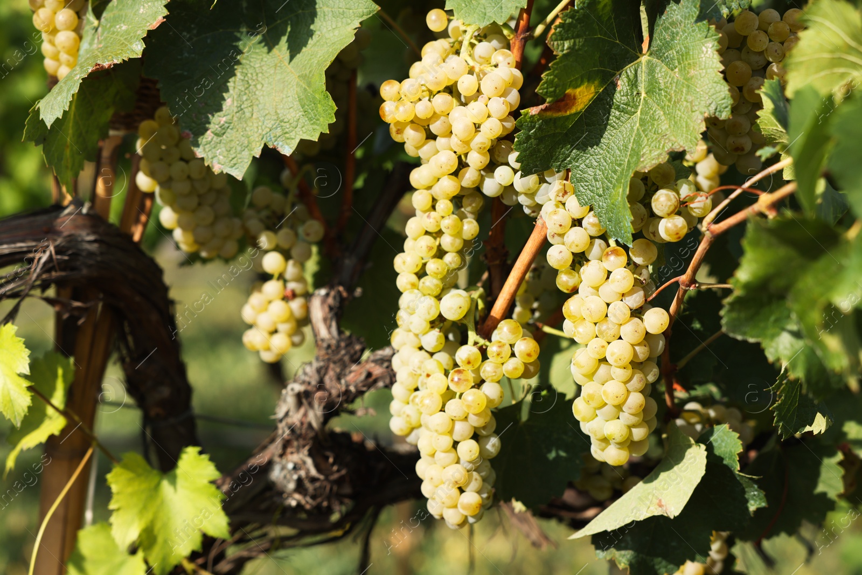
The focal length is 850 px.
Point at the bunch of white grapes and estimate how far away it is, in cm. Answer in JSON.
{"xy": [605, 327], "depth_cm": 43.7}
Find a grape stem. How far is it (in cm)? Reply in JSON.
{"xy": [699, 260], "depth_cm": 42.3}
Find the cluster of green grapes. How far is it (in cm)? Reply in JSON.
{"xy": [436, 260], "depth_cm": 48.9}
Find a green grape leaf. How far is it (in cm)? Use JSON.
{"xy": [656, 487], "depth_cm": 48.0}
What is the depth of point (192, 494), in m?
0.598
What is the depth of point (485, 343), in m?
0.480
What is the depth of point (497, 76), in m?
0.452
